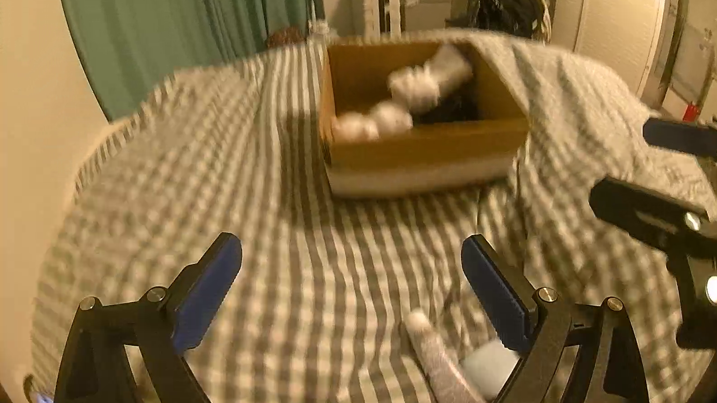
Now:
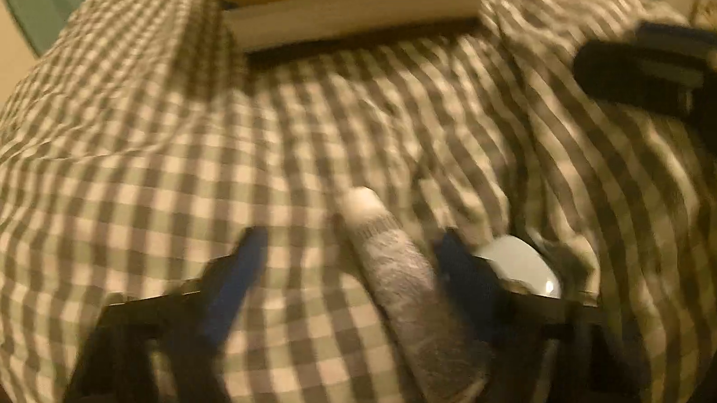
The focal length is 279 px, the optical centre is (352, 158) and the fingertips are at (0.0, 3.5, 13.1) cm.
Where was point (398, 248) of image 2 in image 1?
[436, 346]
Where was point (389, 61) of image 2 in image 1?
[438, 214]
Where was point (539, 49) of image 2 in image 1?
[539, 221]
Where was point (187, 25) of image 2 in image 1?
[281, 154]
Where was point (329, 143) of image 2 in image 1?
[398, 278]
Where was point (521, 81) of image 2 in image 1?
[525, 235]
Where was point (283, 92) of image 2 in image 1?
[365, 234]
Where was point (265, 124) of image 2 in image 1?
[355, 260]
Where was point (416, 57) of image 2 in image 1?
[456, 211]
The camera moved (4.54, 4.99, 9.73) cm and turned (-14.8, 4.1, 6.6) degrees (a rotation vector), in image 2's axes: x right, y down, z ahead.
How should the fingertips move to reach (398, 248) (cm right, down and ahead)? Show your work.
In image 1: (436, 346)
Lens distortion: too large to triangulate
Estimated depth ≈ 10.8 cm
Right of the camera ≈ 1.9 cm
Down from the camera ≈ 3.7 cm
Offset = (right, down, depth) − fingertips = (1.9, 3.7, 10.8) − (0.0, 3.5, 13.1) = (1.9, 0.2, -2.3) cm
Is that point where the fingertips would close? yes
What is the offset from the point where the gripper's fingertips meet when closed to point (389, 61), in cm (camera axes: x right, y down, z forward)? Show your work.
In image 1: (438, 214)
Lens distortion: too large to triangulate
Estimated depth ≈ 20.9 cm
Right of the camera ≈ 2.9 cm
Down from the camera ≈ -7.7 cm
Offset = (right, down, depth) − fingertips = (2.9, -7.7, 20.9) − (0.0, 3.5, 13.1) = (2.9, -11.2, 7.8) cm
Is that point where the fingertips would close? no
